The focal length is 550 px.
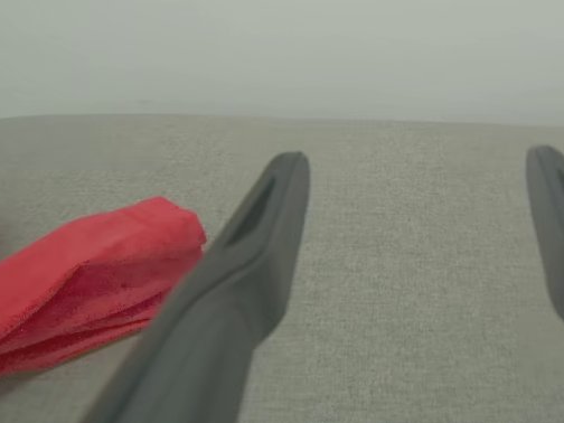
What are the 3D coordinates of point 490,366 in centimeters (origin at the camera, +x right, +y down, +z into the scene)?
(9.0, 7.0, 24.0)

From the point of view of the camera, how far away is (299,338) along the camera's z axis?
268mm

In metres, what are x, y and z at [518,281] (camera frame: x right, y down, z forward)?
(0.121, 0.039, 0.276)

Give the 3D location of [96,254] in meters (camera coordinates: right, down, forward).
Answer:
(-0.072, 0.016, 0.257)

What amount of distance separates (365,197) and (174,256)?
0.129 meters

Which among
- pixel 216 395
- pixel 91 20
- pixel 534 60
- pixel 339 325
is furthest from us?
pixel 91 20

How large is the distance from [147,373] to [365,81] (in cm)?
56.0

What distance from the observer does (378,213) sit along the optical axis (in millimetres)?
336

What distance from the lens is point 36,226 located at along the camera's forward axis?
364 mm

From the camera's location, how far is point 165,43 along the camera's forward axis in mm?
623

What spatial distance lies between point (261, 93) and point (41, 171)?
271 millimetres

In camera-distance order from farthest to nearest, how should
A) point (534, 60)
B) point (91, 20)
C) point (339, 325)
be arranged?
point (91, 20), point (534, 60), point (339, 325)

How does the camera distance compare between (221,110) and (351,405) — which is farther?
(221,110)

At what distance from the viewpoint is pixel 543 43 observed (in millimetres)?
529

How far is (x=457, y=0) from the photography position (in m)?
0.525

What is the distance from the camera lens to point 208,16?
1.954 feet

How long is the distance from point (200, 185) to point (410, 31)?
0.302m

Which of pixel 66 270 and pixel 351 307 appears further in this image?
pixel 351 307

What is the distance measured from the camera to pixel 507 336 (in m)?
0.251

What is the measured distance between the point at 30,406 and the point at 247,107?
434 mm

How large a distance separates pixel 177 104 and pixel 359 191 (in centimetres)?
36.5

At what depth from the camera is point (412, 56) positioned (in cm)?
57.1

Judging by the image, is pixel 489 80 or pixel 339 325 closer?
pixel 339 325
